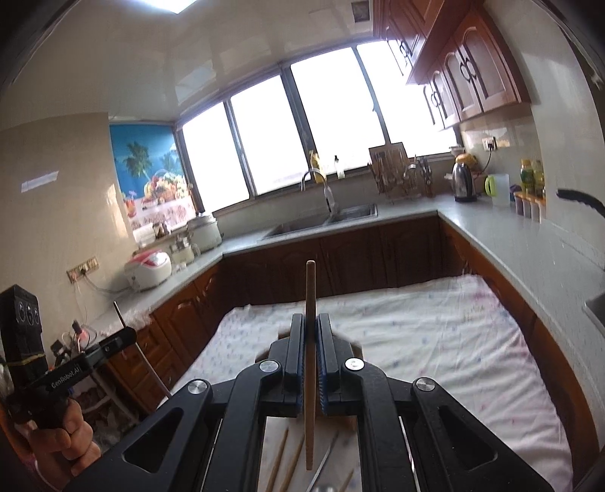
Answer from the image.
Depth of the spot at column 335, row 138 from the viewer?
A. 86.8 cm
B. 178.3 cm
B. 178.3 cm

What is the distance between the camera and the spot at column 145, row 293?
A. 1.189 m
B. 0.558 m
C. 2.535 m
A. 1.189 m

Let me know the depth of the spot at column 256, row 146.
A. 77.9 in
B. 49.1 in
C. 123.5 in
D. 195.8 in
A. 77.9 in

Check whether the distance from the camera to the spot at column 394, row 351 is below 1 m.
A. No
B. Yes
B. Yes

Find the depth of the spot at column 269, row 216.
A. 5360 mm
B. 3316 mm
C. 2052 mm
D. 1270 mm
C. 2052 mm

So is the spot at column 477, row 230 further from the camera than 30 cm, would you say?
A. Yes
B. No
A. Yes

